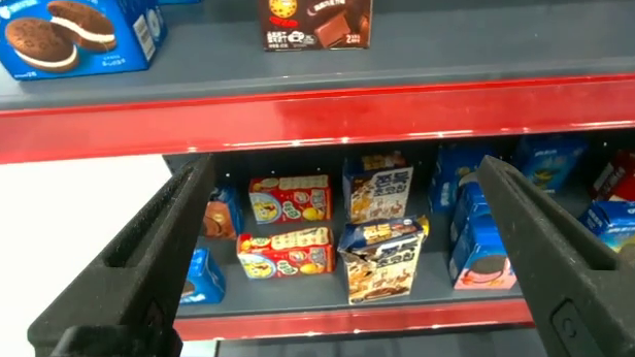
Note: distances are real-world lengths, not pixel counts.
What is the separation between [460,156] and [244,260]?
412mm

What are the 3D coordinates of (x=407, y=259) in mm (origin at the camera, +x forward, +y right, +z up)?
(496, 132, -119)

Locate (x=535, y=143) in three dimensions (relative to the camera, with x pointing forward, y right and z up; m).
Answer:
(0.617, 0.397, 0.063)

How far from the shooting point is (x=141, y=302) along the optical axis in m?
0.075

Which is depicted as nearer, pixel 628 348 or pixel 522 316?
pixel 628 348

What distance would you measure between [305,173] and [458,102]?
19.24 inches

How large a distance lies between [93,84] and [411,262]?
0.440 m

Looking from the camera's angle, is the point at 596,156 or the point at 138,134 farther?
the point at 596,156

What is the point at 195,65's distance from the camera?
0.898 ft

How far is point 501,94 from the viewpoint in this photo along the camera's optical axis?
23.7 centimetres

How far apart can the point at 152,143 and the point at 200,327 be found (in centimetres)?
42.4

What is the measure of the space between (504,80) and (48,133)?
0.330m

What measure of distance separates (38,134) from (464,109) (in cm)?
31.1

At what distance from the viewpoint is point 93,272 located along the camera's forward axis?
0.076 metres

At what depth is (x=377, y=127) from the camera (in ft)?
0.806

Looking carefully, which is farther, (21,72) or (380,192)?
(380,192)

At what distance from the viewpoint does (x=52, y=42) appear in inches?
10.00

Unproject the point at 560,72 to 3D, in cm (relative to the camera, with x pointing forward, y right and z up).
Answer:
(23.7, 16.9, 7.4)

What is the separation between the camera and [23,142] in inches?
10.07

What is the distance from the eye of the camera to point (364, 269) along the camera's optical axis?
0.487 metres

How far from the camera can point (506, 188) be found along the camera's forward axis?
0.358 feet

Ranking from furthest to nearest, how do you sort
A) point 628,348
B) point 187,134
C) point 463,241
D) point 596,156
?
point 596,156, point 463,241, point 187,134, point 628,348

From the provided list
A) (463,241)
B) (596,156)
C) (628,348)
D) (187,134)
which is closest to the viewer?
(628,348)
